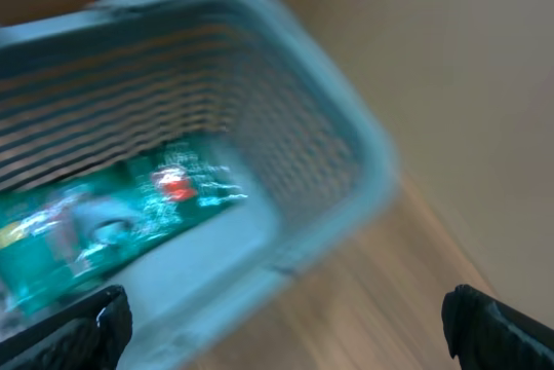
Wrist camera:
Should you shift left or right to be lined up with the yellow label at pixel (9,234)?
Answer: left
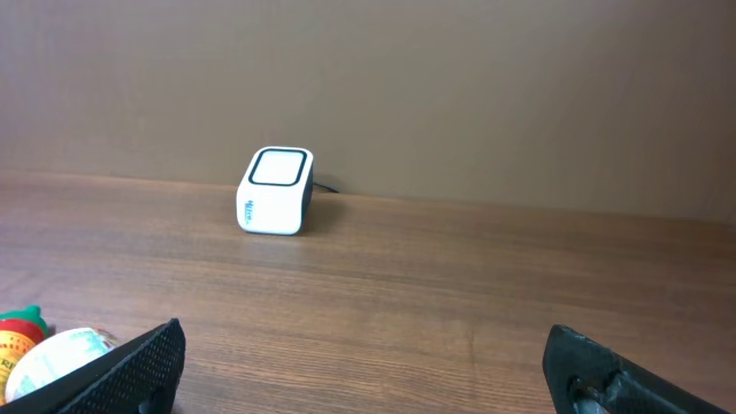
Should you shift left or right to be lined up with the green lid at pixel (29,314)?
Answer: left
